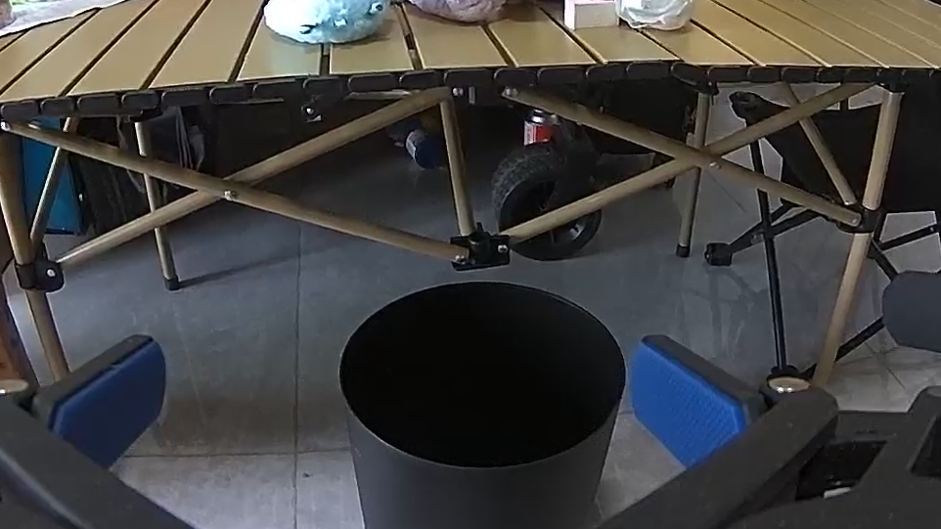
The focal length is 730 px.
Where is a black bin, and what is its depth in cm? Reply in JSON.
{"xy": [483, 418], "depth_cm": 66.8}
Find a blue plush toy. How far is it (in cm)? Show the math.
Pixel: (327, 11)
Edge pixels: (264, 19), (390, 7)
Size in the image = √((390 - 264)² + (19 - 7)²) = 127 px
Real size ≈ 9.3 cm
Distance = focal length × real size / size in the image = 730 × 9.3 / 127 = 53.5 cm
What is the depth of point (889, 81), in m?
0.46
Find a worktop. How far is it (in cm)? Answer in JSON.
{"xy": [170, 66], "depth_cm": 49.1}
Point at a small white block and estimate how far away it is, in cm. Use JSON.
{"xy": [589, 11], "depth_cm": 53.7}
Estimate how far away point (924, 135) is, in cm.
82.6
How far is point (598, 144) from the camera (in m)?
1.15
